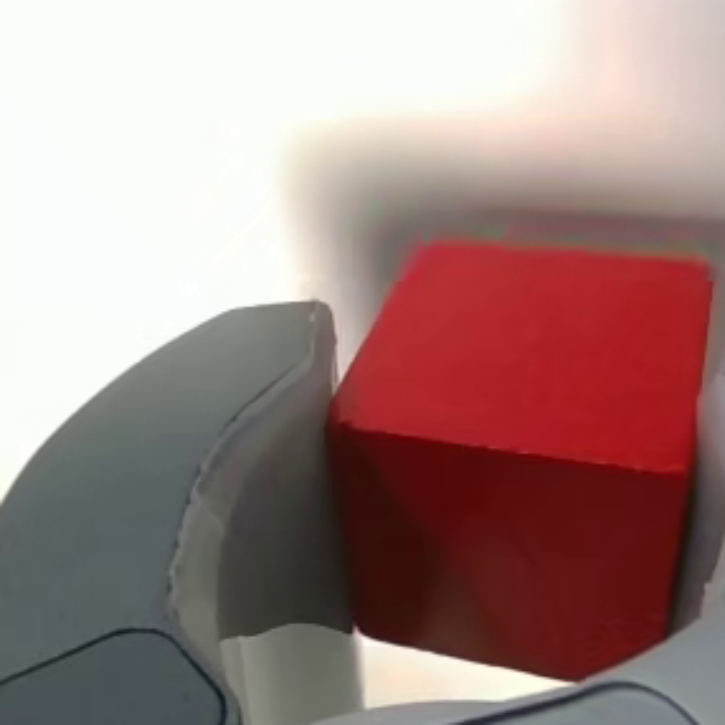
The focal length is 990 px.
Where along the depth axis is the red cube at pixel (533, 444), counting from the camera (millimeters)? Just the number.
100

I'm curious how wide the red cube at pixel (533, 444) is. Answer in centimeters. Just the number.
3.7

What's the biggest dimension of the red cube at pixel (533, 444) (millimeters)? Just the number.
53

